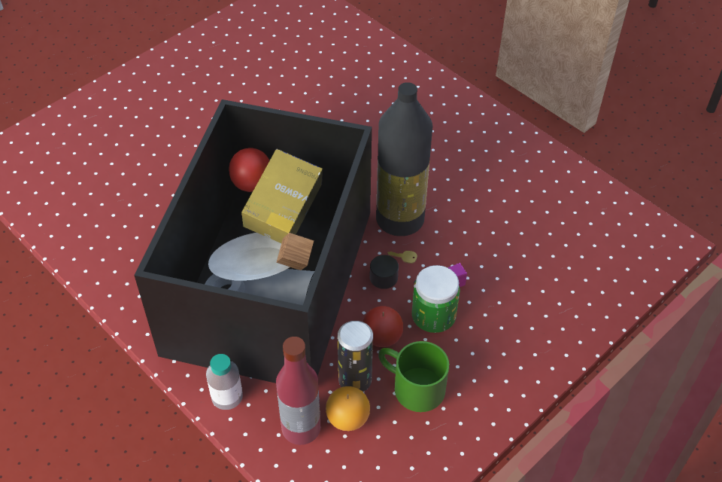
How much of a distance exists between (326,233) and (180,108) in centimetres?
43.9

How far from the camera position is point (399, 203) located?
165.7 cm

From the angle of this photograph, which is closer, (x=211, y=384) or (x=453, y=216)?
(x=211, y=384)

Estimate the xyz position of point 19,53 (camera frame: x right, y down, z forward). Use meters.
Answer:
(-1.141, -0.628, 3.237)

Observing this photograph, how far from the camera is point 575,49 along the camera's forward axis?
2.84 metres

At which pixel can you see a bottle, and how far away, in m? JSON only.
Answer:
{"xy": [298, 395], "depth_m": 1.357}

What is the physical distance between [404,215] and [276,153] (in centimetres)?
25.7

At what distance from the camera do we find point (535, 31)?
2.92 metres

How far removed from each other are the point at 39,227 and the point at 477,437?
860 mm

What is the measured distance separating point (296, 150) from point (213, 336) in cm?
37.3

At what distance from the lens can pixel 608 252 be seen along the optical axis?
67.13 inches

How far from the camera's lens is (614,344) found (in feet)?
5.21

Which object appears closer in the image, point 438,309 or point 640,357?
point 640,357

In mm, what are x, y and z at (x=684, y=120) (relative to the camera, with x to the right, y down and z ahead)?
(1021, -381, 3056)

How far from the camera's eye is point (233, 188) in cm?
175.9

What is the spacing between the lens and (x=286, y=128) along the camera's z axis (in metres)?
1.63

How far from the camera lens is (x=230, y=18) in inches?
82.80

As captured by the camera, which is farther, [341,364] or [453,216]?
[453,216]
